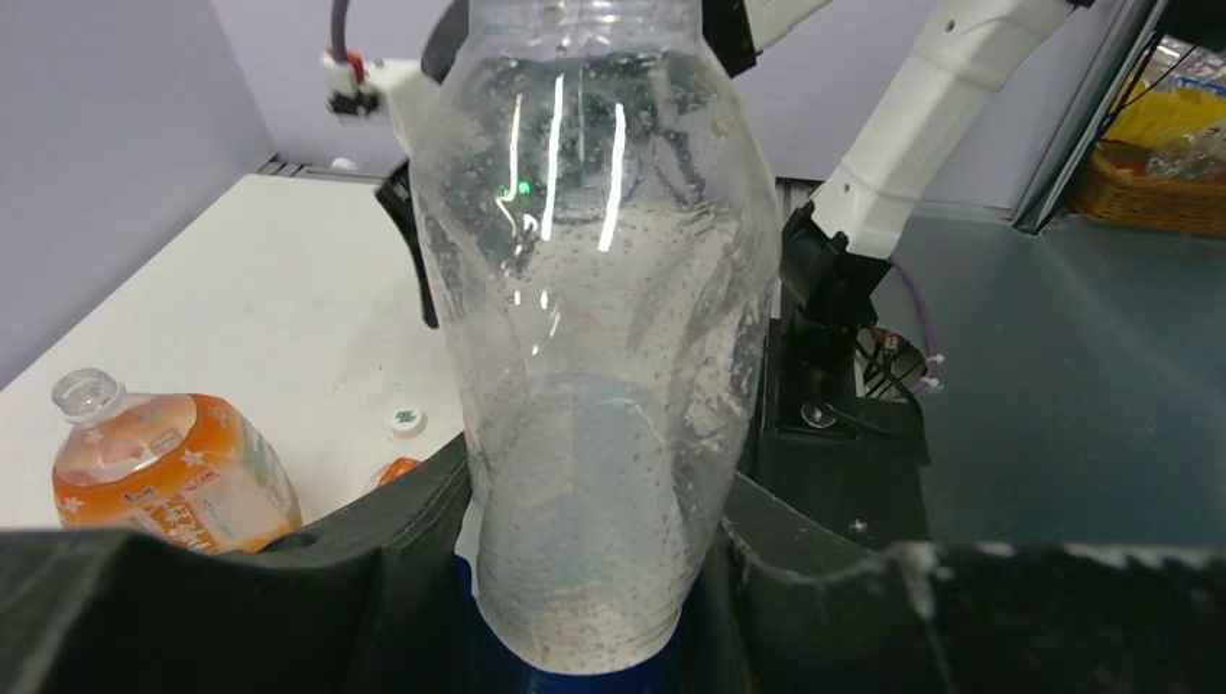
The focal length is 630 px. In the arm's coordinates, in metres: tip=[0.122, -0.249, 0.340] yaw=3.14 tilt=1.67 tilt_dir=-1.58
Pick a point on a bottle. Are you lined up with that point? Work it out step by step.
Bottle: at (168, 470)
Where the gripper would land if lowered vertically: below the image
Gap right in the image ≈ -0.266 m
Gap up in the image ≈ 0.119 m
Image right, in the arm's axes = (cos(yaw), sin(yaw)) = (cos(3.14), sin(3.14)) = (-1.000, 0.002)
Image up, in the arm's axes = (-sin(yaw), cos(yaw)) = (-0.002, -1.000)
Move = gap right × image right + gap up × image up = -0.266 × (-1.000, 0.002) + 0.119 × (-0.002, -1.000) = (0.266, -0.120) m
Goal = tip + move = (0.122, -0.249) + (0.266, -0.120) = (0.388, -0.369) m
Length of the move = √(0.266² + (-0.120)²) = 0.292 m
Lined up (within 0.02 m)? 0.292 ≥ 0.02, so no
